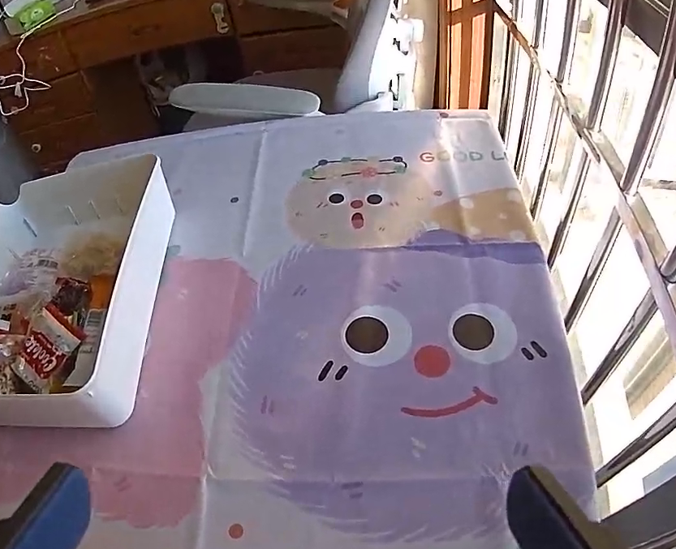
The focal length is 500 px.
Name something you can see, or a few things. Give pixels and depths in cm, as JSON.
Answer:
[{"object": "bin", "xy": [69, 409], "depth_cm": 37.5}]

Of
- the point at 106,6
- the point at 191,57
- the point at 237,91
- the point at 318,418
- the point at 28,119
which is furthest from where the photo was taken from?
the point at 191,57

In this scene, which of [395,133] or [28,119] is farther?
[28,119]

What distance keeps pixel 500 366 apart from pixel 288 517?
22.8 cm

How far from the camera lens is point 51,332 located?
1.366 feet

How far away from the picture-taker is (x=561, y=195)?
71.6 cm

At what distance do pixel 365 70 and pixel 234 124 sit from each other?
229 millimetres

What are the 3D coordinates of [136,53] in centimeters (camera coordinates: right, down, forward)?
(-55.6, -64.7, 123.4)

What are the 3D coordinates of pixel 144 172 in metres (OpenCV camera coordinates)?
(-0.232, -0.129, 0.564)

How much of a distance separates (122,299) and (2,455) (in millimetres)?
225

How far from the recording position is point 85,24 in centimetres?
113.8

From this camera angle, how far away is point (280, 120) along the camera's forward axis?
0.713 meters

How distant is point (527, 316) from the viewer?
46.0 cm

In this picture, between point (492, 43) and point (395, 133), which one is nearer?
point (395, 133)

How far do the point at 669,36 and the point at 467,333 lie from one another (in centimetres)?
34.7

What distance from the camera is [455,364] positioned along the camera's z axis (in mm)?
435

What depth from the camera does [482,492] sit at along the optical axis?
14.15 inches

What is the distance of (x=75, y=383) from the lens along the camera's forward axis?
0.393 m
